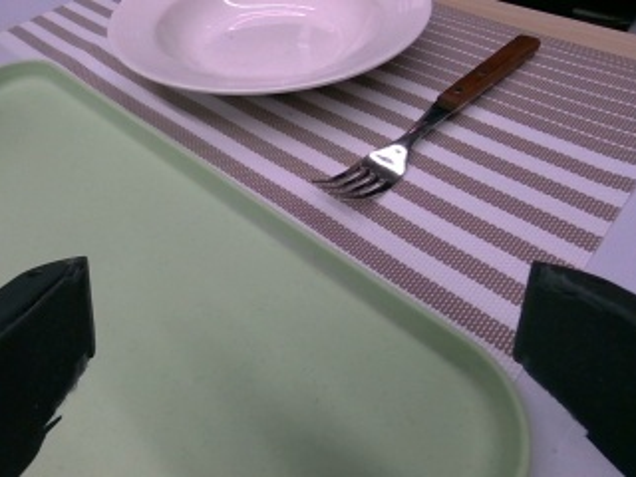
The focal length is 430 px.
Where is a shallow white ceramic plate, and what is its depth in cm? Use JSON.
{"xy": [223, 46], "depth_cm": 31.1}
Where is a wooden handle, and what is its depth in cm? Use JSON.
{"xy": [515, 52], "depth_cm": 27.1}
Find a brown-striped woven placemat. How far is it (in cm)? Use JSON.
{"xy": [509, 195], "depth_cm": 21.2}
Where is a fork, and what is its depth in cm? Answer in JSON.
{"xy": [370, 177], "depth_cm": 22.5}
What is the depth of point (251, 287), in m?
0.187
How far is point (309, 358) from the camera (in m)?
0.165
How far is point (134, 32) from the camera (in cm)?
28.5
